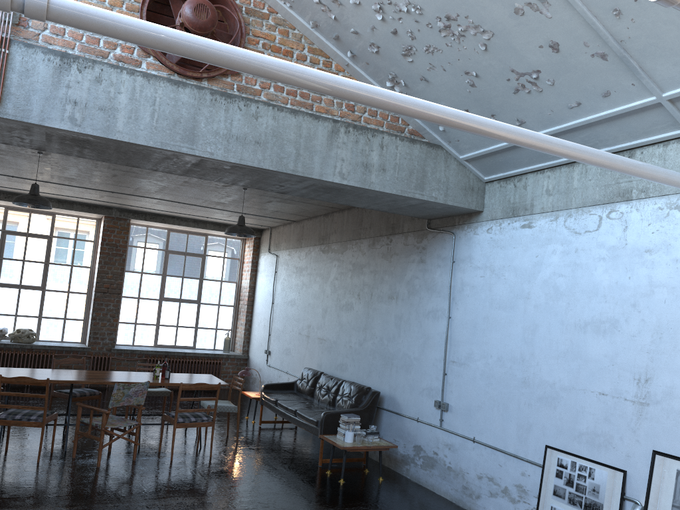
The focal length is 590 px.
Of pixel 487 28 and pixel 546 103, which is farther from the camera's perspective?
pixel 546 103

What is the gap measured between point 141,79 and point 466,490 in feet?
18.1

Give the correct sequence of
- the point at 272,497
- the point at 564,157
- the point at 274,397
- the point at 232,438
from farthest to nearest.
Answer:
the point at 274,397
the point at 232,438
the point at 272,497
the point at 564,157

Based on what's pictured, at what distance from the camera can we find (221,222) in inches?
546

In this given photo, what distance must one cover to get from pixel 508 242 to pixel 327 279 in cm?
468

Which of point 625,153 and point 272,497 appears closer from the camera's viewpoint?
point 625,153

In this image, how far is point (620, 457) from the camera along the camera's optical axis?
16.4 feet

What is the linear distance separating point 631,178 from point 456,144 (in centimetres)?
198

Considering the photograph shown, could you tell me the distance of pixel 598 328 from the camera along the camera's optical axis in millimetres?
5363

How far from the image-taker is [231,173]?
618 cm

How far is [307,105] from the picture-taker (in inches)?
242

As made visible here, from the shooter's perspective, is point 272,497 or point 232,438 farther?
point 232,438

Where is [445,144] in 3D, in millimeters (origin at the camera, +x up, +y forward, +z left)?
(1261, 6719, -1201)

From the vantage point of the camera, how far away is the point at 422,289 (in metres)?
7.96

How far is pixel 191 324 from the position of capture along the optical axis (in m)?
14.5

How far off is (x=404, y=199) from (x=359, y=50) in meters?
1.71

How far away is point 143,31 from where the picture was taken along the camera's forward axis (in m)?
2.24

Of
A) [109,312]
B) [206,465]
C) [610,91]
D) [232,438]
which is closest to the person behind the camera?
[610,91]

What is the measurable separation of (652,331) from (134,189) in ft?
28.0

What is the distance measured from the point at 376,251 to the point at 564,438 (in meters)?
4.35

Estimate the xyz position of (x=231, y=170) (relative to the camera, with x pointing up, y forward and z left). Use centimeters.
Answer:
(86, 605, 112)

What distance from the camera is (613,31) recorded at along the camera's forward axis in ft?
14.1

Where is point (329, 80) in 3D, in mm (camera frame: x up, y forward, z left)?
(764, 2580, 45)
